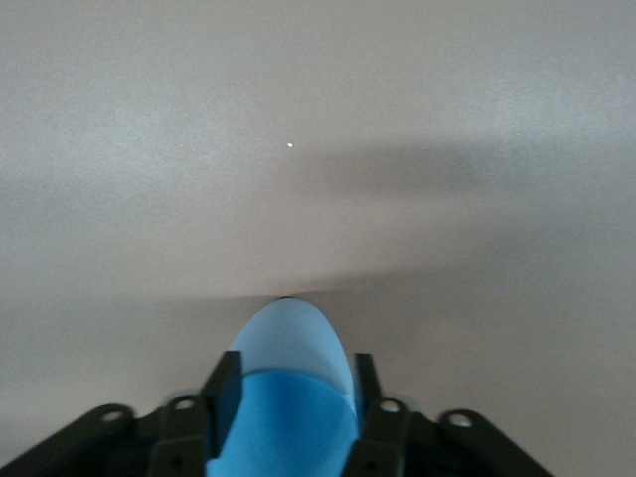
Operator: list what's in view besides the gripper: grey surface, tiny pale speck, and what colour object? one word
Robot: Blue
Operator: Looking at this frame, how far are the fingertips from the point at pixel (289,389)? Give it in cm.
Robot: The point at pixel (289,389) is 0.6 cm away.
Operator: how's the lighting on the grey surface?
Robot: It's dim and uneven, with soft shadows and a few faint bright patches.
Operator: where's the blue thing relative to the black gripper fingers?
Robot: between the two fingers
